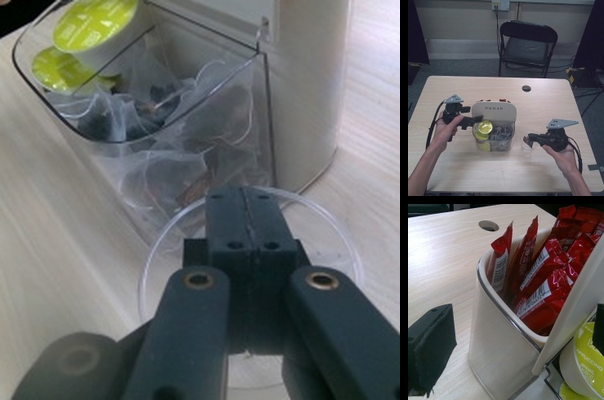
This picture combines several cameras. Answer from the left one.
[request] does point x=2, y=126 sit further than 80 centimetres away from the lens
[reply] No.
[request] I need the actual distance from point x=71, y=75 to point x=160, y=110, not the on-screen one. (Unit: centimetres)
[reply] About 6.7 centimetres.
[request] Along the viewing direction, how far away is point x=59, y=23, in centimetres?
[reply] About 22.1 centimetres.
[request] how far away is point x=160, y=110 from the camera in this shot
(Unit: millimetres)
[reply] About 200 millimetres.
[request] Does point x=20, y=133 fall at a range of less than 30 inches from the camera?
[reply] Yes.
